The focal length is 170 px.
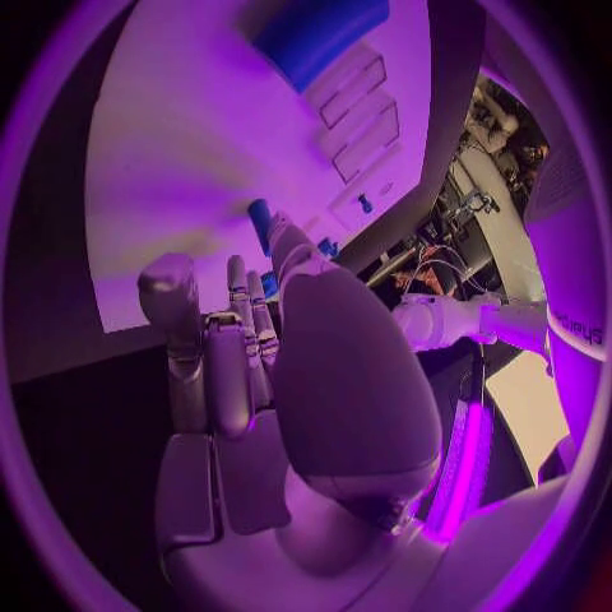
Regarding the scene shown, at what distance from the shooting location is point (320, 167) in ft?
0.459

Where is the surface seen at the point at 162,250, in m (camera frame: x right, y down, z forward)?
(-0.115, -0.036, 0.111)

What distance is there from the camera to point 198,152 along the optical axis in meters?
0.075

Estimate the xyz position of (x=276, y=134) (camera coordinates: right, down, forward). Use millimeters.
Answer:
(-17, -94, 94)

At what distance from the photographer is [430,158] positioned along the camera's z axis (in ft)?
0.662

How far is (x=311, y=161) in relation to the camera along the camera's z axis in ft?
0.424

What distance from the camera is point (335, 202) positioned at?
196 mm

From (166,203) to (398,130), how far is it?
0.192 meters

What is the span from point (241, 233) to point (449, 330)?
0.433 meters

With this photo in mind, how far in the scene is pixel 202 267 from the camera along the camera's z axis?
6.28 inches

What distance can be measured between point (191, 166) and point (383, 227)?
0.422m

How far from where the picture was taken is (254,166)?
0.350ft

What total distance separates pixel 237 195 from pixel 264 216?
0.026 metres

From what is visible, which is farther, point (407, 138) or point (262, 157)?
point (407, 138)

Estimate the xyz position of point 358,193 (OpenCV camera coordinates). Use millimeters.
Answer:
(75, -117, 198)

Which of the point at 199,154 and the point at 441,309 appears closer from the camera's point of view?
the point at 199,154

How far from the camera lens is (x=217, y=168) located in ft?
0.300

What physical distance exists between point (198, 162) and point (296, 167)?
8.0 centimetres

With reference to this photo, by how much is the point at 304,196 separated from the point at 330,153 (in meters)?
0.050

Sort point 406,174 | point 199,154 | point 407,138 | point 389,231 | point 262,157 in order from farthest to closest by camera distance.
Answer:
1. point 389,231
2. point 406,174
3. point 407,138
4. point 262,157
5. point 199,154

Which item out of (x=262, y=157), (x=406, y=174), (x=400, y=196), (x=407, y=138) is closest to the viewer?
(x=262, y=157)

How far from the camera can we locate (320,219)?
215mm

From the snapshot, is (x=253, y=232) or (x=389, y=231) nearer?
(x=253, y=232)
